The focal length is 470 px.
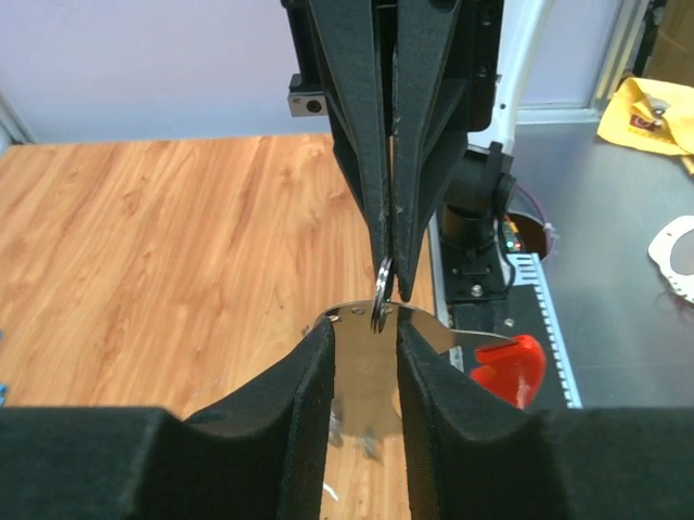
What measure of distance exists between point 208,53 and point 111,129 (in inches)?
9.95

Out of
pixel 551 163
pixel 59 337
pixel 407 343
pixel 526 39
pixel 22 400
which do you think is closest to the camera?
pixel 407 343

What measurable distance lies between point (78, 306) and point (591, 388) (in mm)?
587

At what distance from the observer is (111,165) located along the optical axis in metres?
0.77

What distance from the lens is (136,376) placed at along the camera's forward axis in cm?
50.6

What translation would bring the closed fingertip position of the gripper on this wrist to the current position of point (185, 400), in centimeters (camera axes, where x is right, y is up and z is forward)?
(-16.9, -12.4, 33.4)

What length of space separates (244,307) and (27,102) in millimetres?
607

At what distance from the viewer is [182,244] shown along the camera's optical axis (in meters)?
0.63

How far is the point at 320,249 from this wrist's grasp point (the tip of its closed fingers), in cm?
45.8

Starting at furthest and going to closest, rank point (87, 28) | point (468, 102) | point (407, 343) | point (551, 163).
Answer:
point (87, 28)
point (551, 163)
point (468, 102)
point (407, 343)

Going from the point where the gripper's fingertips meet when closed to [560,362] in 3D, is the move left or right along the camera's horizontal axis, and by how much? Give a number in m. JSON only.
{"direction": "right", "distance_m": 0.213}

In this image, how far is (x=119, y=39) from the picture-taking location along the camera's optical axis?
2.417ft

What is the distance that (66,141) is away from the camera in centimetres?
88.2

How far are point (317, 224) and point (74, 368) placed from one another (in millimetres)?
330

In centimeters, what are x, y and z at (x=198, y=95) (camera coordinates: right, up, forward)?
(-24.9, 27.7, 80.0)

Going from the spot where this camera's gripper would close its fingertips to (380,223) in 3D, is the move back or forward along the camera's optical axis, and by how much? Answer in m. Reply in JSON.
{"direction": "back", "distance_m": 0.021}

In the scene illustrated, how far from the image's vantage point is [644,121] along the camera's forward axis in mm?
705

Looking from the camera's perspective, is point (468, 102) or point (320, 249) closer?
point (468, 102)

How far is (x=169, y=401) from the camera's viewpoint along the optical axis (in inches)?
19.02

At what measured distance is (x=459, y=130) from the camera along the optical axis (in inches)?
6.81

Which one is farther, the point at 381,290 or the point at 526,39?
the point at 526,39

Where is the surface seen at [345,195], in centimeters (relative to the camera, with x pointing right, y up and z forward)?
(-0.2, 9.2, 67.0)

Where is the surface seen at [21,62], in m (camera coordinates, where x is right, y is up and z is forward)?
(-0.527, 0.320, 0.772)

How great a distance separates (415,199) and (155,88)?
793 millimetres

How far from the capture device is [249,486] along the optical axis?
55mm

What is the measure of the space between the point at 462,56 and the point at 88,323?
55.1 cm

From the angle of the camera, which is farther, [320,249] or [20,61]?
[20,61]
